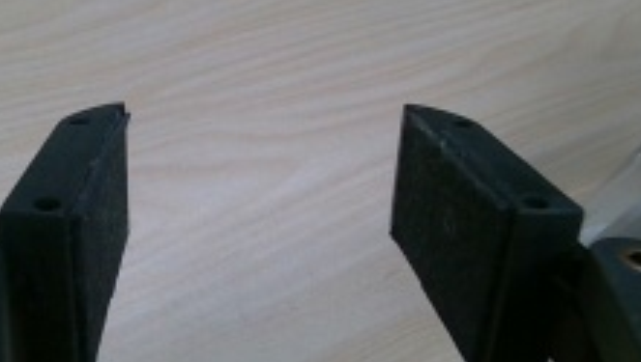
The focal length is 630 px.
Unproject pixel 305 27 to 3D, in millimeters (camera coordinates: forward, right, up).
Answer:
(316, -8, 77)

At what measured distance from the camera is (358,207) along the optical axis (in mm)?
253

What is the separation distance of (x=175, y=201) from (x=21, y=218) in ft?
0.527

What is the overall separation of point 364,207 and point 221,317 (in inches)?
2.99

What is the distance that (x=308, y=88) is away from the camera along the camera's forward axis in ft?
0.948

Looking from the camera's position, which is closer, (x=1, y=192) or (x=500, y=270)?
(x=500, y=270)

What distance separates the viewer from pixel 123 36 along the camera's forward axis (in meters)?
0.278

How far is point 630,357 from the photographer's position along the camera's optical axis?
0.224 feet

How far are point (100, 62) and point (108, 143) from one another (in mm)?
189

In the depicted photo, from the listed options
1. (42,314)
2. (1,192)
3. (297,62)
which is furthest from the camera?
(297,62)

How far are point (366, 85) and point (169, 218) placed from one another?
0.122m

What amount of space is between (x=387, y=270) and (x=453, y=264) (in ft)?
0.464

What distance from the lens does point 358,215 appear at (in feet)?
0.822

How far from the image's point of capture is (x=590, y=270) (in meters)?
0.081

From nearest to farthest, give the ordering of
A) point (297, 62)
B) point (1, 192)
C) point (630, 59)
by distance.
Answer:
point (1, 192)
point (297, 62)
point (630, 59)

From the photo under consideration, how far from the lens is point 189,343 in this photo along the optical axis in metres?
0.199

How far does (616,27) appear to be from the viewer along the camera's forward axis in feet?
1.278

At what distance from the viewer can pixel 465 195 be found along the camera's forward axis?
94 mm

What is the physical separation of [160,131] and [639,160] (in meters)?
0.168

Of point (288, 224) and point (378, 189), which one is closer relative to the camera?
point (288, 224)

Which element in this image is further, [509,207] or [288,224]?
[288,224]

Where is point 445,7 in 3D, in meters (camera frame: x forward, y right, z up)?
(0.358, 0.067, 0.097)

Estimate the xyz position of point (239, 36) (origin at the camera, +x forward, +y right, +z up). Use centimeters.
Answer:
(29.9, -4.0, 7.0)
